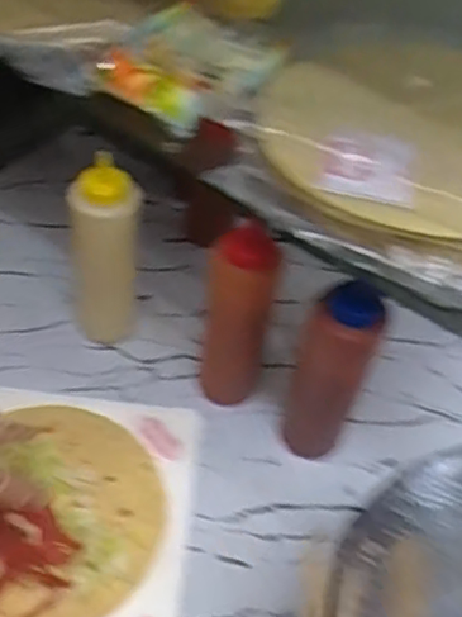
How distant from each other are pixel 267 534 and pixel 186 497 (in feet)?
0.252

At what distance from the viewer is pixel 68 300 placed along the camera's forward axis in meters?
0.781

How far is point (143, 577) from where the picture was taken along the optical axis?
571mm

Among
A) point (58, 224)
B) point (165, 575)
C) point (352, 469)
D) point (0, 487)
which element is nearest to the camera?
point (0, 487)

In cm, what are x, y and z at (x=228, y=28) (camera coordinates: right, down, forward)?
(-0.3, -22.2, 59.2)

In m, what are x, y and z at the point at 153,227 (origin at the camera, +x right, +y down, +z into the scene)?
(-0.095, -0.098, 0.884)

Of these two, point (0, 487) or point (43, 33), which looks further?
point (43, 33)

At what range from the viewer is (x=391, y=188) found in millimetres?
449

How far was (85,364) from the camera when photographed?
72.9 centimetres

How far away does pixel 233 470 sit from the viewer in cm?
65.8

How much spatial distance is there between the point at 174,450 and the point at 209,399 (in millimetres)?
73

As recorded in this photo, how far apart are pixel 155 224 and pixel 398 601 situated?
56.2 centimetres

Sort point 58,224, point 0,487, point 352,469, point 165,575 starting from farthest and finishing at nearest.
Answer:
point 58,224, point 352,469, point 165,575, point 0,487

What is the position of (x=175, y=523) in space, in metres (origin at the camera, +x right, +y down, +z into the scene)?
(-0.048, 0.185, 0.609)

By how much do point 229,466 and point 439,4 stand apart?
24.30 inches

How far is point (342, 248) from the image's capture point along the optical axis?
46.0 centimetres

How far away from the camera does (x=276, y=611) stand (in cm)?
56.9

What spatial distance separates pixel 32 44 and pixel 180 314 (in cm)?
30.9

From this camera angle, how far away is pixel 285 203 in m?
0.481

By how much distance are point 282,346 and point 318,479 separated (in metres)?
0.154

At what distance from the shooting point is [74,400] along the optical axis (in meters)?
0.688

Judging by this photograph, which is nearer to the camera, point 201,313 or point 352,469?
point 352,469
